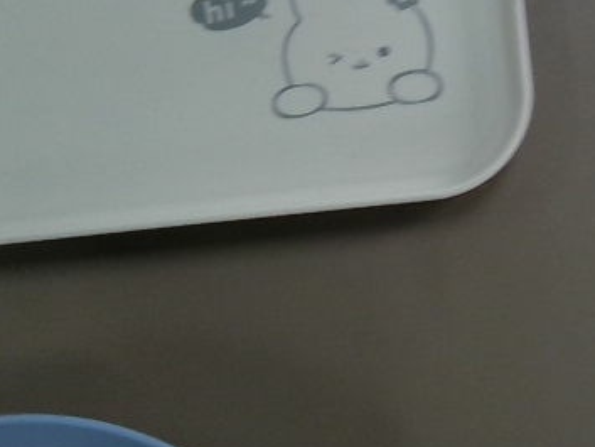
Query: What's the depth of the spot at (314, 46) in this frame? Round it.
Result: 28 cm
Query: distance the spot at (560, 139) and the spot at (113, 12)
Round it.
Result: 17 cm
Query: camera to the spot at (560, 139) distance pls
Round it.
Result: 26 cm
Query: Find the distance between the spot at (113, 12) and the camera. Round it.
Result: 29 cm
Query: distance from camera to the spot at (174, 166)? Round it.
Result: 28 cm
